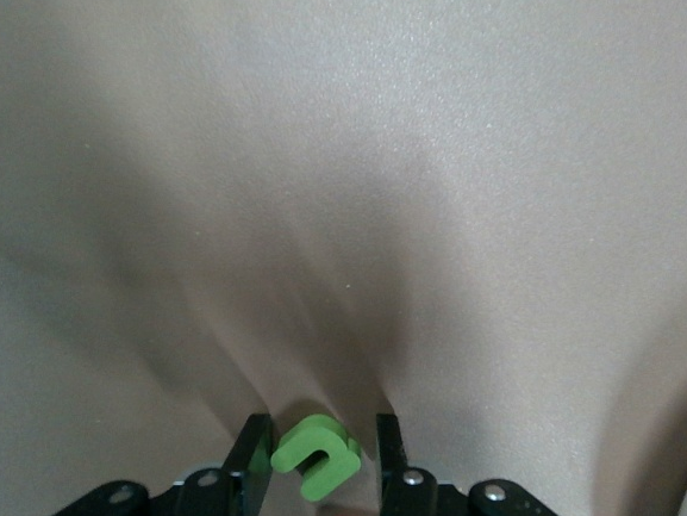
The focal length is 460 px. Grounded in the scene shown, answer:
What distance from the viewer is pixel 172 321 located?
0.150m

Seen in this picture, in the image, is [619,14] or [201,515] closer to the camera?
[201,515]

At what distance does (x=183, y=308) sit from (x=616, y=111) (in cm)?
14.5

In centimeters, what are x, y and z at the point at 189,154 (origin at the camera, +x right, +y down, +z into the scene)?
(-4.6, -3.1, 14.0)

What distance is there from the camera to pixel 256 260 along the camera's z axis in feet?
0.477

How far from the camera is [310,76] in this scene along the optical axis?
0.442 ft

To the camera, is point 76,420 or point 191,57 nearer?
point 191,57

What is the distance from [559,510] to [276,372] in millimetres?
110

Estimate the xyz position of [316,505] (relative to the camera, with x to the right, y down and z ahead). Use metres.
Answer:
(-0.010, 0.088, 0.162)

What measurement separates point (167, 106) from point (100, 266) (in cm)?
5.5

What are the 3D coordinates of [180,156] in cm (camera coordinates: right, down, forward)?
(-4.9, -3.1, 14.0)

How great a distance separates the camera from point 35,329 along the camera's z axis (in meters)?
0.153

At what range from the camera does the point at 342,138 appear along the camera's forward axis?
138 mm

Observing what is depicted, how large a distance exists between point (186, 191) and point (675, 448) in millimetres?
182

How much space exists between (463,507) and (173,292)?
0.105m

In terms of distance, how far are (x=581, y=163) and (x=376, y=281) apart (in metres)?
0.071

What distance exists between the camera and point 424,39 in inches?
5.18

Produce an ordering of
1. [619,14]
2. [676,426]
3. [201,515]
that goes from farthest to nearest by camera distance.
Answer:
[676,426] → [619,14] → [201,515]

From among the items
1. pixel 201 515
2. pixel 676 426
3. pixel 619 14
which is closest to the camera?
pixel 201 515

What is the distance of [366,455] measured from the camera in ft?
0.515

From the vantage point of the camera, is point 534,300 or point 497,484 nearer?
point 497,484

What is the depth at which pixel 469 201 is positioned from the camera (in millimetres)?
140

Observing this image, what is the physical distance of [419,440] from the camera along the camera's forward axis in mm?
155
